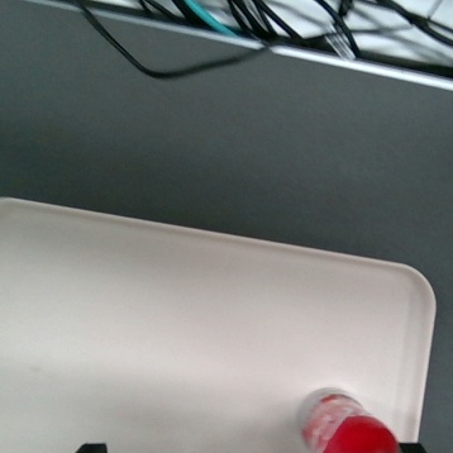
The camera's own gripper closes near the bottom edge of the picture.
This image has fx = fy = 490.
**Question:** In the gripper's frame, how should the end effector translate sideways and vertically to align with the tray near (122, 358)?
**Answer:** left: 0.114m and down: 0.034m

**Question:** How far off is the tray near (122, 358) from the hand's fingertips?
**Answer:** roughly 0.253m

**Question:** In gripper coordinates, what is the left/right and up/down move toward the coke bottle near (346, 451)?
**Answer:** right: 0.047m and down: 0.053m

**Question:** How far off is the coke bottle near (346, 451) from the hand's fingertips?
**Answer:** roughly 0.129m

